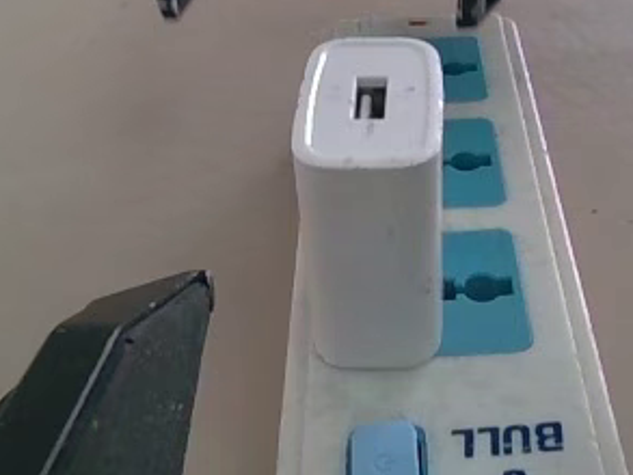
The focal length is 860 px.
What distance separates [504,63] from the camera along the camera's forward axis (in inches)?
8.82

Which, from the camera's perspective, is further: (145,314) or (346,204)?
(346,204)

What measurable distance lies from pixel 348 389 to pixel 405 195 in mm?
41

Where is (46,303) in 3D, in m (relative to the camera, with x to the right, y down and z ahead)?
(-0.067, 0.017, 0.223)

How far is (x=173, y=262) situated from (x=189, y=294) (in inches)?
5.38

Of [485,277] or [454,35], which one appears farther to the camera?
[454,35]

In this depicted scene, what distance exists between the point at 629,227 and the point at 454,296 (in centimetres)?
7.8

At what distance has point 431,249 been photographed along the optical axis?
0.139 metres

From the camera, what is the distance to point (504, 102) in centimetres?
21.2

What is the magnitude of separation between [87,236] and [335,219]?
126 millimetres

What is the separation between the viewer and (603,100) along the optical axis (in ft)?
0.874

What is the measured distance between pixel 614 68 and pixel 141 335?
0.240m

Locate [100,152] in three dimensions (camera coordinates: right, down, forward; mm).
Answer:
(-66, -26, 270)

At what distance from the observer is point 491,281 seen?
0.555ft

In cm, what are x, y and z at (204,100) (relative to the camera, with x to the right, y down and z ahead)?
(-3.7, -4.6, 28.8)

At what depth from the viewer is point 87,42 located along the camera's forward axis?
322mm

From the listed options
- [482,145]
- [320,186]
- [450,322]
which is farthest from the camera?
[482,145]

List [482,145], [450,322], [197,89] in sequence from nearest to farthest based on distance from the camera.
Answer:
[450,322] < [482,145] < [197,89]

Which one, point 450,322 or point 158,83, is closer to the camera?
point 450,322

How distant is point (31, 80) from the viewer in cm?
30.5

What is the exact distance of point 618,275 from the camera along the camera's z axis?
20.8 cm

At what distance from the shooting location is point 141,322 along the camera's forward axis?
8.2 centimetres
